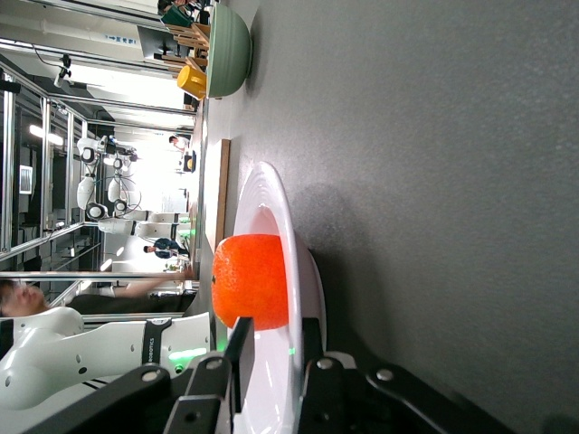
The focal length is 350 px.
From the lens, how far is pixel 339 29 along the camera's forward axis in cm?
21.0

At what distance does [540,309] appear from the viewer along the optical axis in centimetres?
8.5

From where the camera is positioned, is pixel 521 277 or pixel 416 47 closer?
pixel 521 277

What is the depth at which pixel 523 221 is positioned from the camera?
3.58 inches

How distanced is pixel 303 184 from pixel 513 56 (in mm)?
170

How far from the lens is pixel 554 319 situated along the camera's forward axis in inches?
3.23

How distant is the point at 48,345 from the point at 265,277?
0.699 meters

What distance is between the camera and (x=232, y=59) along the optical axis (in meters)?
0.480

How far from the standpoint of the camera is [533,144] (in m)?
0.089

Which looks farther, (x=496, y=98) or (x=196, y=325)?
(x=196, y=325)

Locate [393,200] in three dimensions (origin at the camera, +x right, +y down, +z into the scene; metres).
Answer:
(0.043, -0.008, 0.148)

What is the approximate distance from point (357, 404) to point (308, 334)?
3.9 cm

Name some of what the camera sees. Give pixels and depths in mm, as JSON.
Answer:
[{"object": "orange", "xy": [253, 281], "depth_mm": 202}]

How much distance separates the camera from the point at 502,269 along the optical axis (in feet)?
0.315

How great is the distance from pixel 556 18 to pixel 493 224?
53 mm

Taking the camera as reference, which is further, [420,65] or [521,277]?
[420,65]

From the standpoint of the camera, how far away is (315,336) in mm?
139

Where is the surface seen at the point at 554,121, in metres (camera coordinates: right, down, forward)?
(0.064, -0.024, 0.085)
